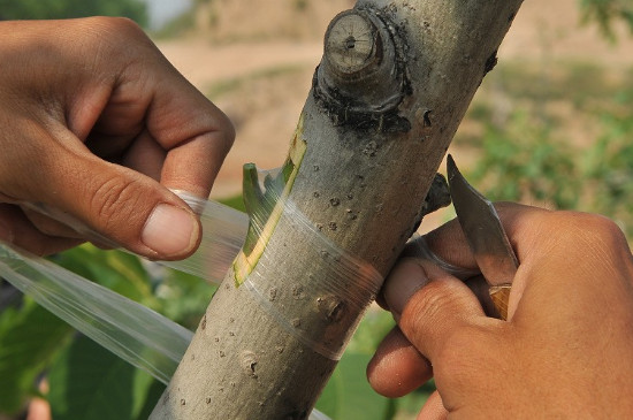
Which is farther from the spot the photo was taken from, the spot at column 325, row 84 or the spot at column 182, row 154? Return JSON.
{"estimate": "spot at column 182, row 154"}
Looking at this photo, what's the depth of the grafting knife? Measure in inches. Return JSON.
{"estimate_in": 19.2}
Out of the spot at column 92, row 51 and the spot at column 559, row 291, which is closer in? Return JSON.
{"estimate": "spot at column 559, row 291"}
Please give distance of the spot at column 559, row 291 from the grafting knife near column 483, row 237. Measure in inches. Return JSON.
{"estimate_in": 2.4}
